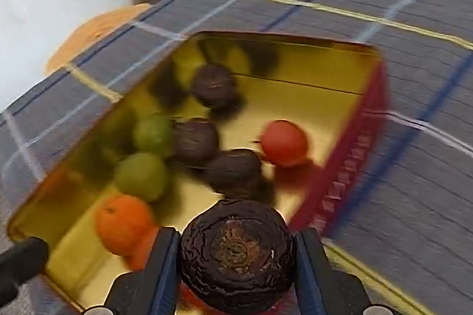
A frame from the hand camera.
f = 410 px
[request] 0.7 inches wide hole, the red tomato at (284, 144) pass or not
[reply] no
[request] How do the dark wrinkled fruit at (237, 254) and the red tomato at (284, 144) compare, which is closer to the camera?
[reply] the dark wrinkled fruit
